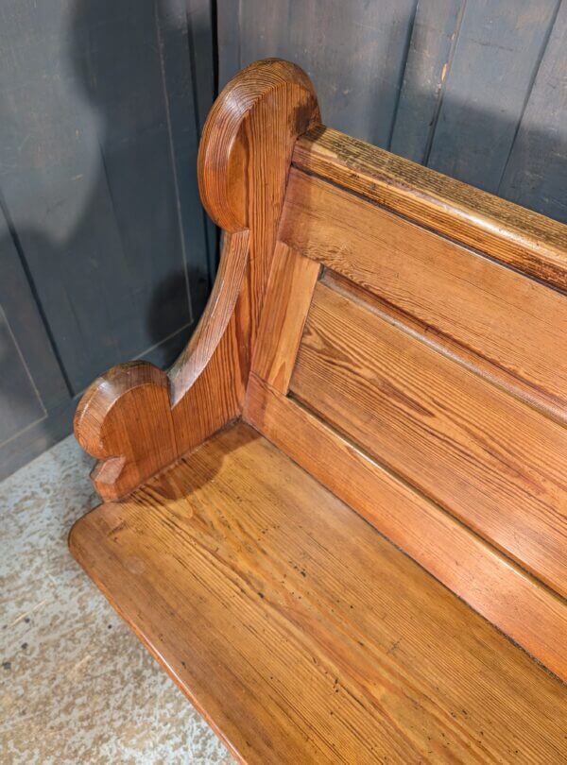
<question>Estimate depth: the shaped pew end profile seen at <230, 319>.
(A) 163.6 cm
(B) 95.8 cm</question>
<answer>B</answer>
